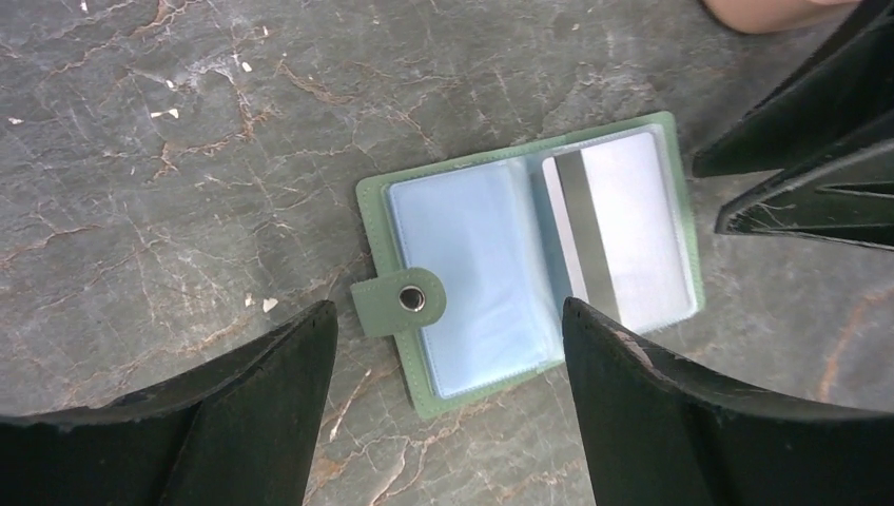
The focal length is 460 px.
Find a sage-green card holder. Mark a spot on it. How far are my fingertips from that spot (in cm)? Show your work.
Where the fingertips would meet: pixel (448, 311), depth ≈ 14.9 cm
Sage-green card holder: pixel (517, 227), depth ≈ 19.7 cm
Ahead = object depth − fingertip depth = 19.7 − 14.9 = 4.8 cm
Right of the fingertips ≈ 2.9 cm
Down from the fingertips ≈ -3.0 cm
Distance = √(ahead² + right² + down²) = √(4.8² + 2.9² + (-3.0)²) = 6.4 cm
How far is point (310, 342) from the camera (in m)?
0.12
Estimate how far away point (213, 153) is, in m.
0.17
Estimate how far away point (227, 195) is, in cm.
17.3
